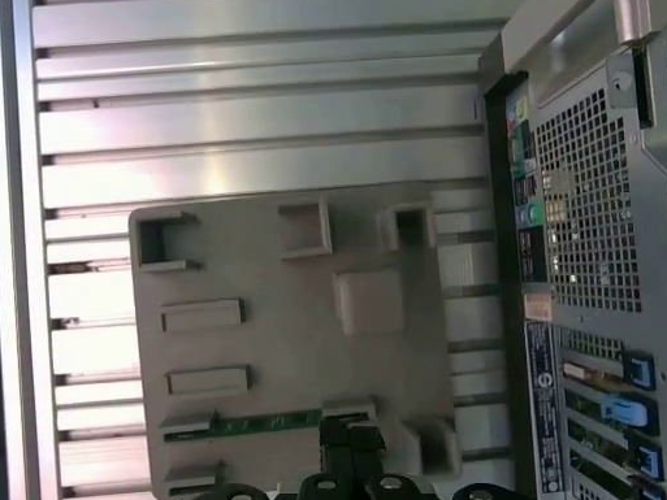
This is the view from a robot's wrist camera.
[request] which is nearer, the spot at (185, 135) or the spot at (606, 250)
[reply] The spot at (606, 250).
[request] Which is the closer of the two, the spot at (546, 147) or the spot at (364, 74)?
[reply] The spot at (546, 147).
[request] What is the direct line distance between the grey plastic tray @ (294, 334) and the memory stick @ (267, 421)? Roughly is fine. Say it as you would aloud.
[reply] Six centimetres.
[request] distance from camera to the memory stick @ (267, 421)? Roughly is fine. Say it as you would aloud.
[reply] Thirty-five centimetres.
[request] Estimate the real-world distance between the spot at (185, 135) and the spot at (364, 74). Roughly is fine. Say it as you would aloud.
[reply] Fourteen centimetres.
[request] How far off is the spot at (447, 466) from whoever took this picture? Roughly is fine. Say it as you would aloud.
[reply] Thirty-three centimetres.
